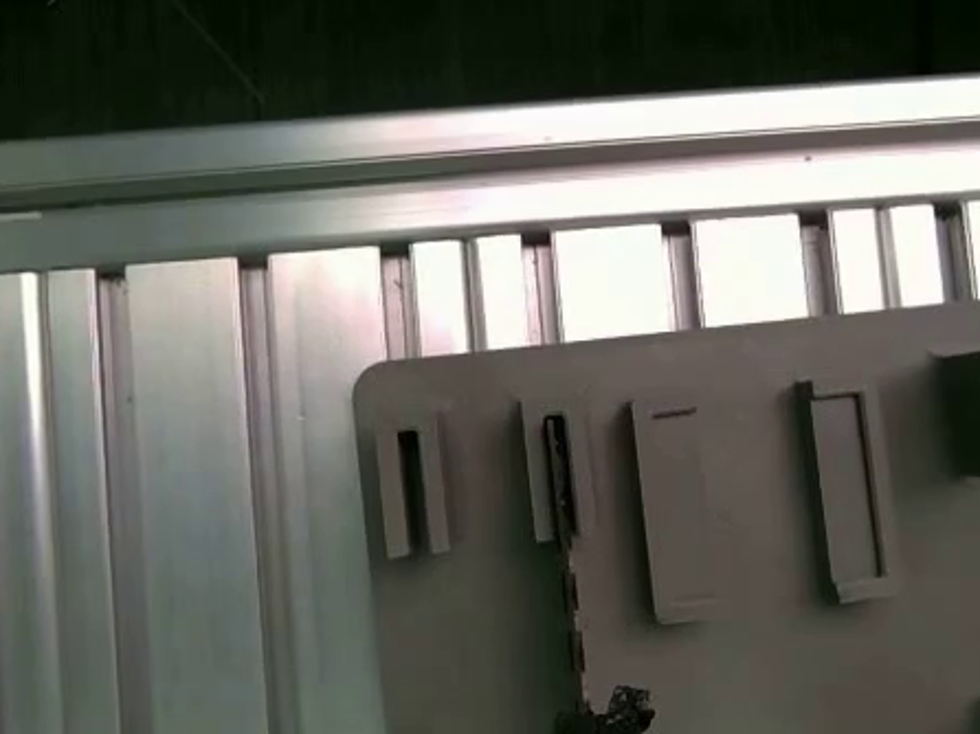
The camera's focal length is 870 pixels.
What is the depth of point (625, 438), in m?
0.23
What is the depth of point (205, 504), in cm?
23.5
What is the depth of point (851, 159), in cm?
24.9
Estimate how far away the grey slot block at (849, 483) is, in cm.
22.6
